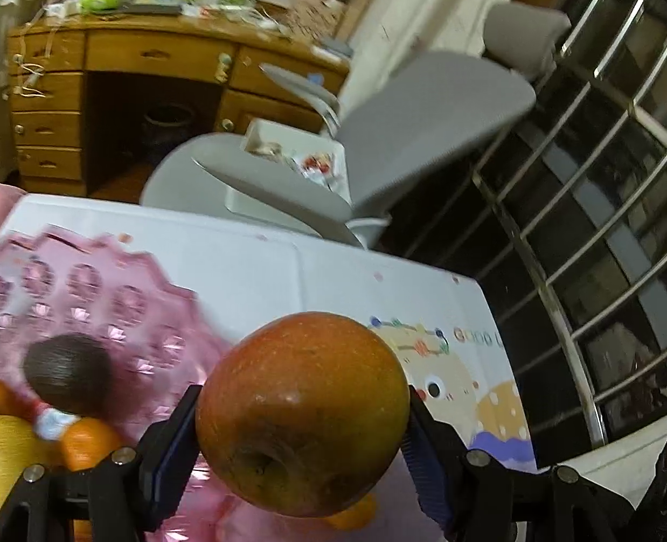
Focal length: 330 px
Quick sanity check: the red-brown apple at (303, 416) more than 1 inch out from the camera? Answer yes or no.
yes
How far away does the pink fruit plate at (169, 318) sit from the point where this was shot?
7.8 inches
Which is nearer to us in this shot, the surface at (36, 306) or the surface at (466, 231)?
the surface at (36, 306)
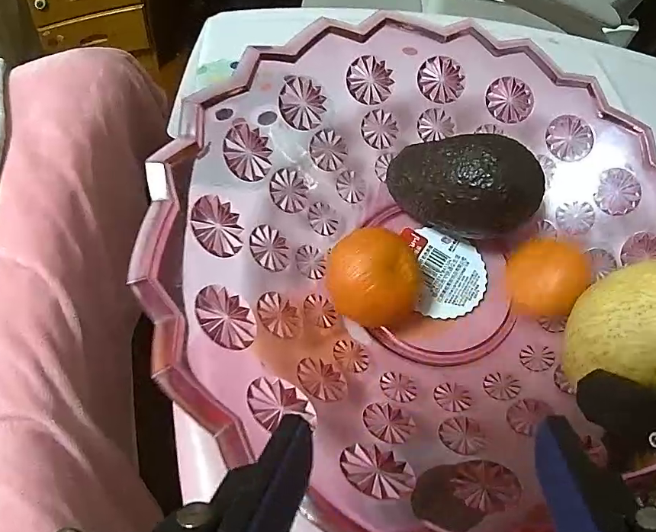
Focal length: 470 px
Quick sanity check: the surface at (226, 522) more than 1 inch out from the camera? Answer yes or no.
yes
How far away does the dark avocado at (464, 185) sit from the point where this was shot?
8.5 inches
Which is nearer to us in this shot, the pink scalloped plate at (238, 187) or the yellow speckled pear at (654, 325)?
the yellow speckled pear
